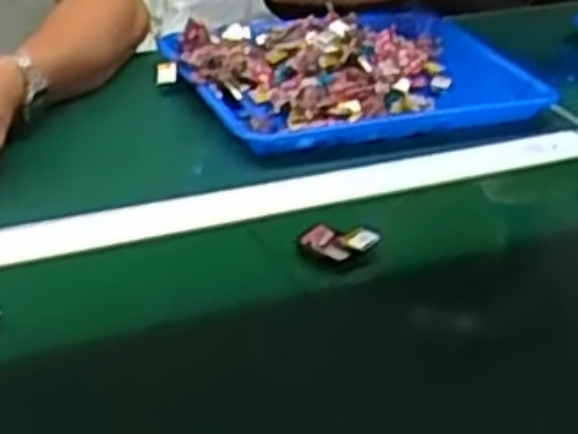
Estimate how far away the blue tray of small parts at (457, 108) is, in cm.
101.8
